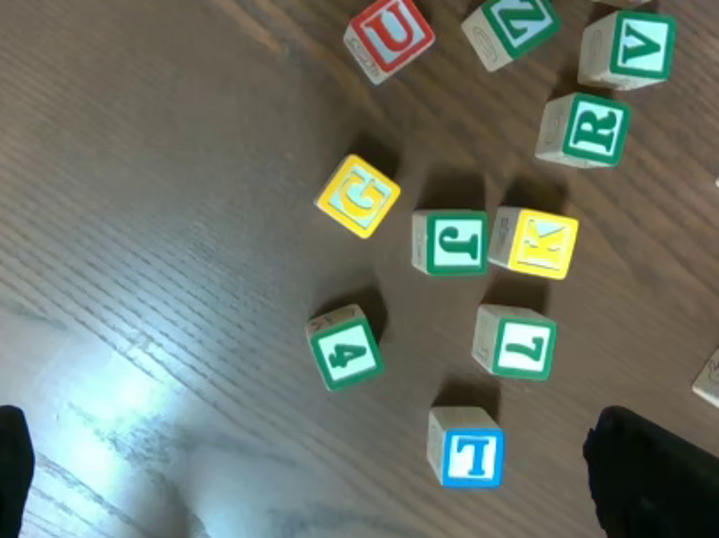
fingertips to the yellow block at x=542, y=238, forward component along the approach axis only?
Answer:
About 17.7 cm along the axis.
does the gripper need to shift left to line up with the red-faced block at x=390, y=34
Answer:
No
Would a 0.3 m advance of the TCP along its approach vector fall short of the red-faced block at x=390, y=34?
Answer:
No
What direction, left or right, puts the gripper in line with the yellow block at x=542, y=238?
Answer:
right
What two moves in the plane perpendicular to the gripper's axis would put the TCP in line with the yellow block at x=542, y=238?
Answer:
You'd move 11.4 cm to the right and 4.8 cm down.
